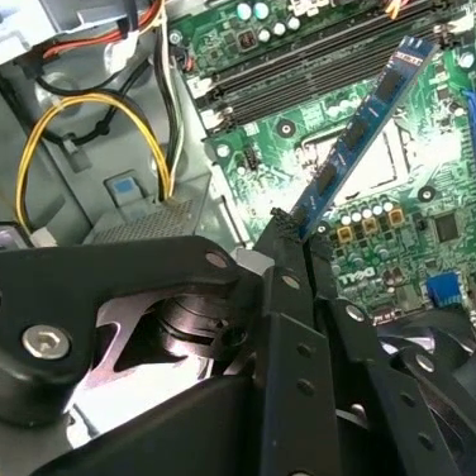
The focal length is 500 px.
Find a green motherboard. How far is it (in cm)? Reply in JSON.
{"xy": [446, 185], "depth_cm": 33.6}
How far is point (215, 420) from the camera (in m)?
0.077
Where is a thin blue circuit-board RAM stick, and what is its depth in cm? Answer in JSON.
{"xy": [361, 127], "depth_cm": 15.1}
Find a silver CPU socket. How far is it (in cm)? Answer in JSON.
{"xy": [398, 142], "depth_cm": 31.6}
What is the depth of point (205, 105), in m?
0.307
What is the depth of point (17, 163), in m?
0.304
